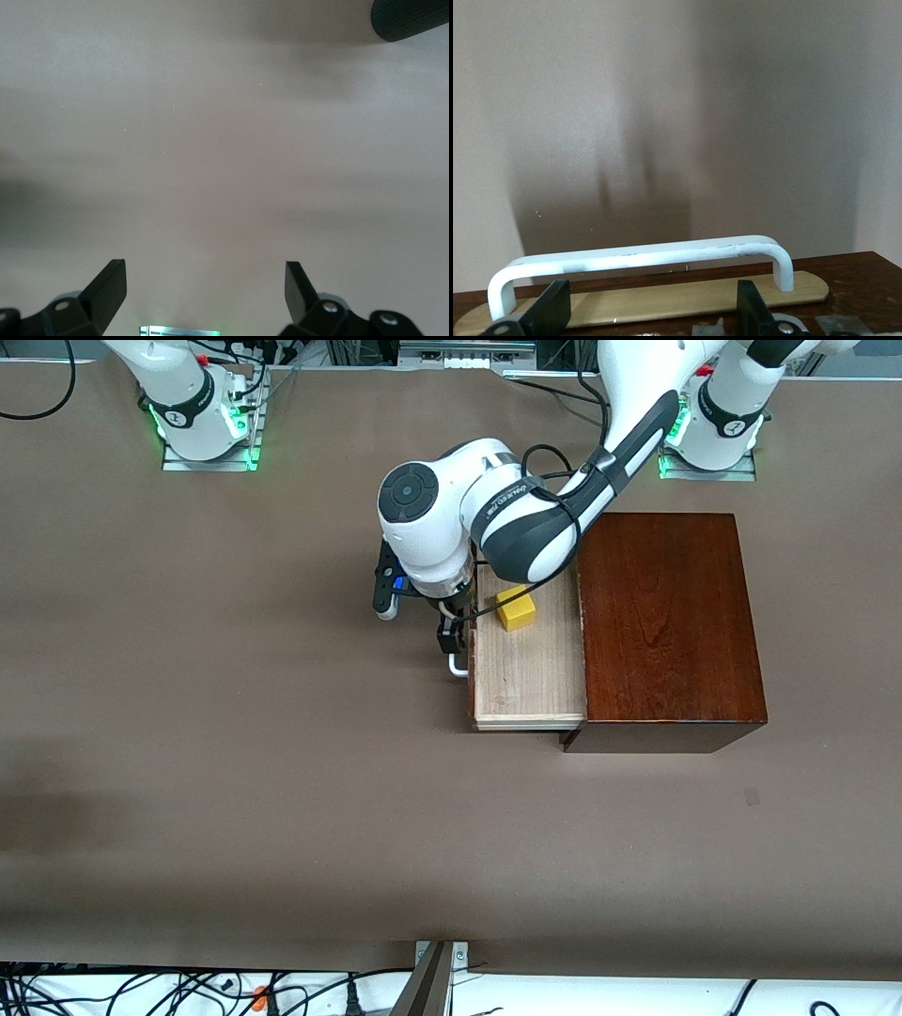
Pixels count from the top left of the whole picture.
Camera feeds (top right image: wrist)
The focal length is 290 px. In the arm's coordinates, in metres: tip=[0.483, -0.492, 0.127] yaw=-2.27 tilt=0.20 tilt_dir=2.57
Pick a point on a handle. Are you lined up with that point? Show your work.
Handle: pixel (642, 258)
Spot straight below the gripper: (659, 204)
Gap right in the picture ~ -0.005 m
Gap up in the picture ~ 0.022 m (as if seen from straight overhead; perspective puts the point's pixel below the landing spot)
Picture right, in the arm's axes = (cos(yaw), sin(yaw)) = (cos(-2.27), sin(-2.27)) = (-0.644, -0.765)
Picture up, in the arm's axes = (-sin(yaw), cos(yaw)) = (0.765, -0.644)
Move = gap right * picture right + gap up * picture up = -0.005 * (-0.644, -0.765) + 0.022 * (0.765, -0.644) = (0.020, -0.010) m
Target = tip + move = (0.483, -0.492) + (0.020, -0.010) = (0.503, -0.502) m
Distance to move = sqrt(0.020**2 + (-0.010)**2) = 0.022 m
Lined up (within 0.02 m)? 0.022 >= 0.02, so no
